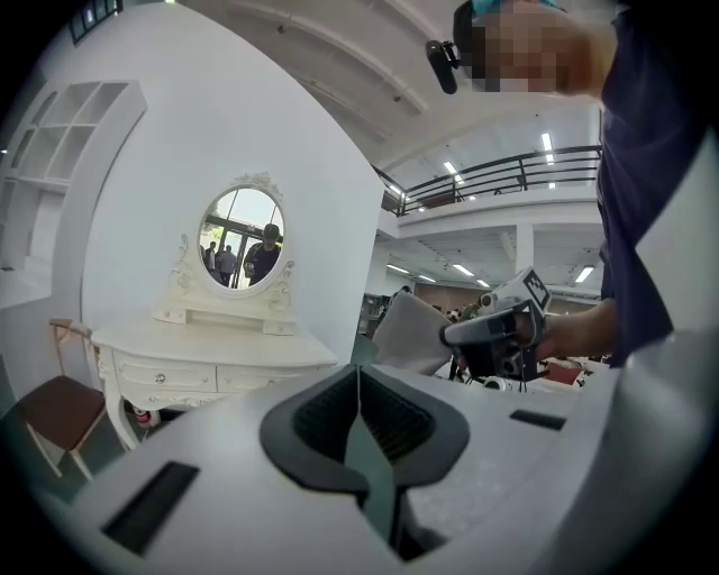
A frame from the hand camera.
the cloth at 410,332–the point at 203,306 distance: 41.0 in
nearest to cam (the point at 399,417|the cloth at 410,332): the point at 399,417
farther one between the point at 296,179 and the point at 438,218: the point at 438,218
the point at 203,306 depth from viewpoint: 28.4 in
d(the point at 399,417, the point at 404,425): 0.2 in
